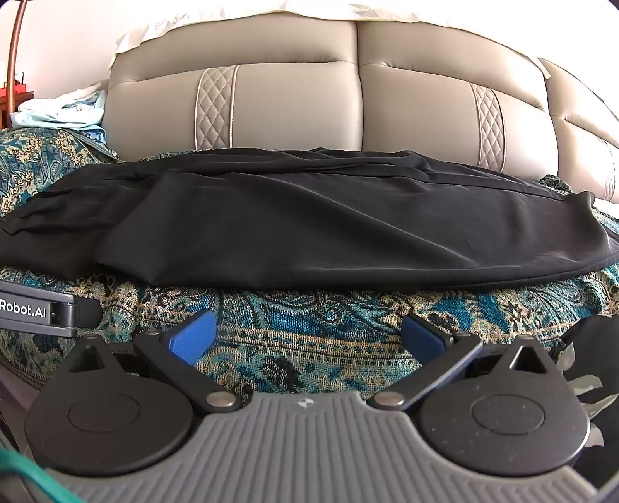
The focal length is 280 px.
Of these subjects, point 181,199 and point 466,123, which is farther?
point 466,123

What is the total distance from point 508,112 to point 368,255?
71.5 centimetres

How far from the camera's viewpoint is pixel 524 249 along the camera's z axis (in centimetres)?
21.0

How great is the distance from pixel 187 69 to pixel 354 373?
2.476ft

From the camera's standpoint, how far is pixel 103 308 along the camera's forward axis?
15.7cm

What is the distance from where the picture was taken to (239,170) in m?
0.312

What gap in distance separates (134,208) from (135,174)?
14.5 centimetres

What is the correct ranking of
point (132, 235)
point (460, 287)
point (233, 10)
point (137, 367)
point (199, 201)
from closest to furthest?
point (137, 367)
point (460, 287)
point (132, 235)
point (199, 201)
point (233, 10)

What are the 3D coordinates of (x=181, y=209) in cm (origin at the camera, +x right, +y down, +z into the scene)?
(-11.1, -3.3, 24.1)

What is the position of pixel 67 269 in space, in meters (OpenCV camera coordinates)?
(-0.187, 0.019, 0.169)

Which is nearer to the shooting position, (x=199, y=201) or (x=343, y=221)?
(x=343, y=221)

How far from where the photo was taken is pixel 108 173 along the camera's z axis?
33.4 centimetres

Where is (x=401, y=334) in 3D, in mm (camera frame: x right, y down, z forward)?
(49, 45, 136)

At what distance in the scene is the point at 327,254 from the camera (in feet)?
0.645

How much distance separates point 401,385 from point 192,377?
0.052 metres

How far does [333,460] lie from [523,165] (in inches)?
32.96

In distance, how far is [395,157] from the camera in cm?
35.9

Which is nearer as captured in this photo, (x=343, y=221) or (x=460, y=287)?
(x=460, y=287)

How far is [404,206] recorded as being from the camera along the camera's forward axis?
0.846 feet

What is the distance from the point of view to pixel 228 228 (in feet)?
0.721

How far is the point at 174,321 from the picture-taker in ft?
0.498

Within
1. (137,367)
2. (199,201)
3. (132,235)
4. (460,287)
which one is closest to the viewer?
(137,367)

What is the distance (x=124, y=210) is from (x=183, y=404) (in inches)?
9.86
